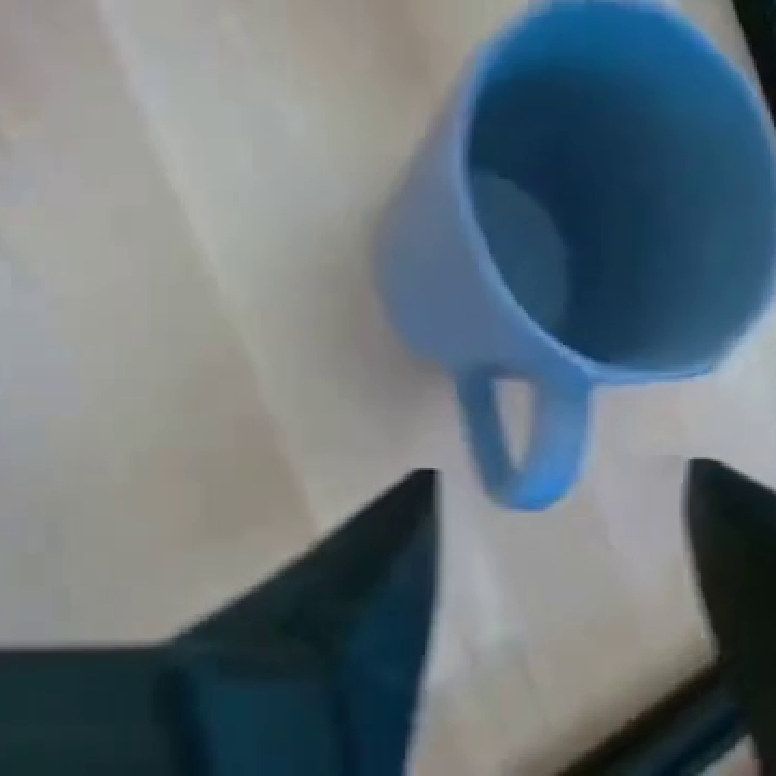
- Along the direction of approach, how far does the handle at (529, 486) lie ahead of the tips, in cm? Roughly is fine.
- 6 cm.
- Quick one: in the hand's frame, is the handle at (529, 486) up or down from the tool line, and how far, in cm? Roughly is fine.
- 3 cm down.
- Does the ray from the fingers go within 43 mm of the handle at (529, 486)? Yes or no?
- Yes.
